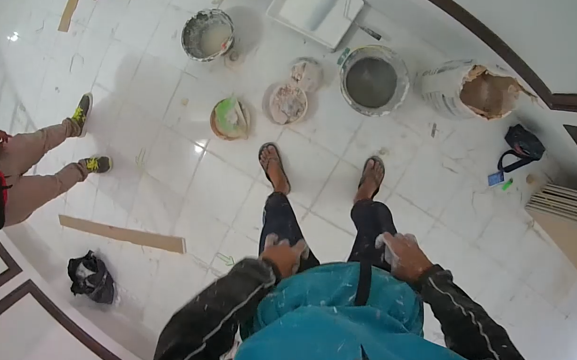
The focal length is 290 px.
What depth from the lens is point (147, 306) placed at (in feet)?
5.412

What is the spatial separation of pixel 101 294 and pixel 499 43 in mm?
2479

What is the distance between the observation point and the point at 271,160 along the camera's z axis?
133.5 centimetres

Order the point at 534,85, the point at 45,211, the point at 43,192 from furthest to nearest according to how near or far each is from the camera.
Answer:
the point at 45,211 → the point at 43,192 → the point at 534,85

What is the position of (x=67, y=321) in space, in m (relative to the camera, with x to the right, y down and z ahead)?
(-1.387, 0.865, 1.256)

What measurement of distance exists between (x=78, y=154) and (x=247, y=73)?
1176 mm

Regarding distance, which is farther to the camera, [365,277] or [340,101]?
[340,101]

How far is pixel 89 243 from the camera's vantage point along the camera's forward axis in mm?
1591

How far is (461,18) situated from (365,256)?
32.87 inches

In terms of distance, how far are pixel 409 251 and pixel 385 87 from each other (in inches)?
34.31

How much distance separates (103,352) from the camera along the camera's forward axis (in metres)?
1.247

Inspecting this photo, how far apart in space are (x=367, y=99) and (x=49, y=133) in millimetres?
1532

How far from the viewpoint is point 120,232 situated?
157.6cm

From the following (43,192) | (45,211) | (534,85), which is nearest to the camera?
(534,85)

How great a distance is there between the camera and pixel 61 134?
1.203 meters

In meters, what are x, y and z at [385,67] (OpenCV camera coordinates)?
(0.448, -0.531, 1.236)

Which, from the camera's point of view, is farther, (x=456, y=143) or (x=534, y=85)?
(x=456, y=143)

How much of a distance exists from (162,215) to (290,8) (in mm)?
1255

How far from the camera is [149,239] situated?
60.68 inches

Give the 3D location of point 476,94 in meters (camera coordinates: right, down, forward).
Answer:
(0.594, -0.278, 0.757)

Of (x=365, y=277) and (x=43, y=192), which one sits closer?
(x=365, y=277)

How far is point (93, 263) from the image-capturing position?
153.1 cm

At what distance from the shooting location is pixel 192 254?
153.6 centimetres
